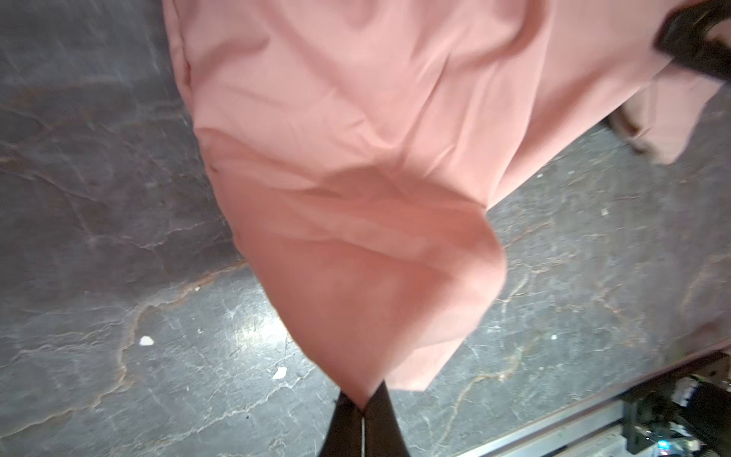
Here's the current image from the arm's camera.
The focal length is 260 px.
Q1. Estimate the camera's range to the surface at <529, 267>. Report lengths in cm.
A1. The surface at <529, 267> sits 23.2cm from the camera.

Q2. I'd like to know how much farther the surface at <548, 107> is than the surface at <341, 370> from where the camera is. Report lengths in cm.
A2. The surface at <548, 107> is more remote from the camera than the surface at <341, 370> by 9.8cm.

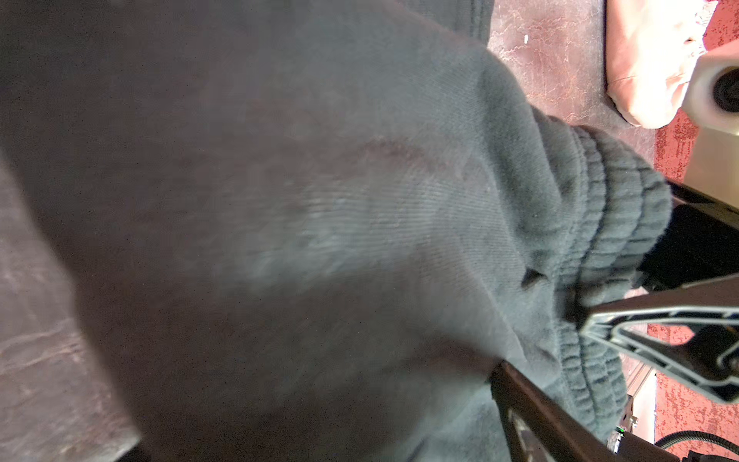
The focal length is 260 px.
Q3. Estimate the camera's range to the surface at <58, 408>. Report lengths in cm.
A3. The surface at <58, 408> sits 8.2cm from the camera.

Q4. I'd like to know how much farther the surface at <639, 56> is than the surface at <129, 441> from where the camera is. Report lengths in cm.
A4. The surface at <639, 56> is more remote from the camera than the surface at <129, 441> by 20.1cm.

